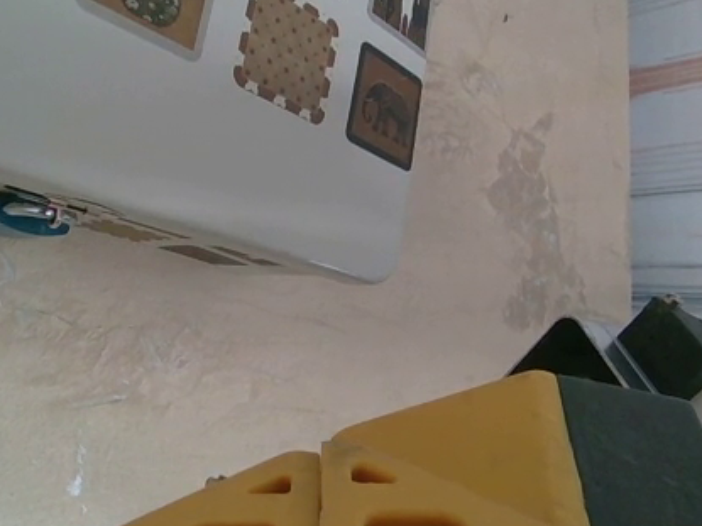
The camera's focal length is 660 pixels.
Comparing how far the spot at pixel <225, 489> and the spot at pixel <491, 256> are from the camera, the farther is the spot at pixel <491, 256>.
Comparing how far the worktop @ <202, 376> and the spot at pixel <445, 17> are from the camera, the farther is the spot at pixel <445, 17>.
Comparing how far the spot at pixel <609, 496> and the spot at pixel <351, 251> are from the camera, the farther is the spot at pixel <351, 251>.
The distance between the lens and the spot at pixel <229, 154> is 19.8cm.
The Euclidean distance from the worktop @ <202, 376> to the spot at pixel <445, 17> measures 27.9cm.
